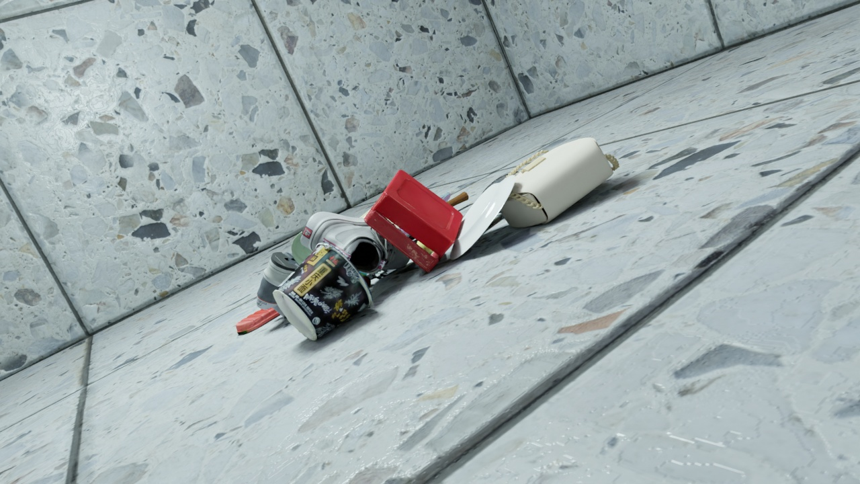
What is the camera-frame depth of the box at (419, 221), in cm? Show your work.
Opposite edges: (380, 194), (450, 248)
Physical size across the line of sight ~ 16.0 cm
Apparent size = sqrt((450 - 380)**2 + (248 - 194)**2) = 88 px
Focal length ~ 620 px
Depth = focal length * physical size / apparent size = 620 * 16.0 / 88 = 112.7 cm
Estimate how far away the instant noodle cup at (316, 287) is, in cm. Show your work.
Opposite edges: (290, 323), (354, 266)
Physical size across the line of sight ~ 14.0 cm
Apparent size = sqrt((354 - 290)**2 + (323 - 266)**2) = 86 px
Depth = focal length * physical size / apparent size = 620 * 14.0 / 86 = 100.9 cm
